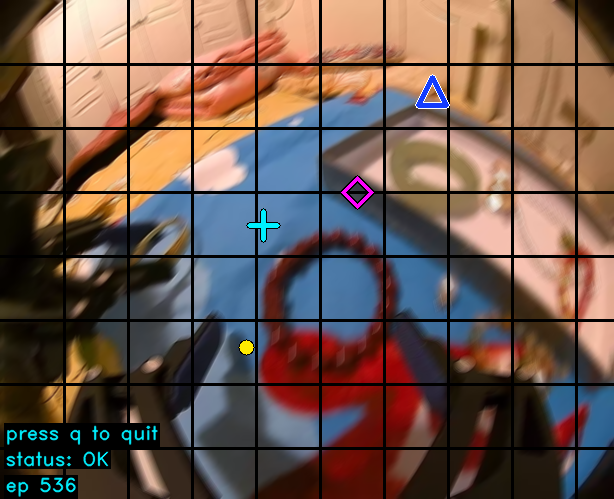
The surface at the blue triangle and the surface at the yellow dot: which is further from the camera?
the surface at the blue triangle
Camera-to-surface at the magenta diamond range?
roughly 15.0 cm
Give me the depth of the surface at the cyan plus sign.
roughly 16.7 cm
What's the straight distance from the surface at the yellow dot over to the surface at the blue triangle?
roughly 97.9 cm
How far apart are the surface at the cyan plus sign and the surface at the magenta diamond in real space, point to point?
roughly 7.0 cm
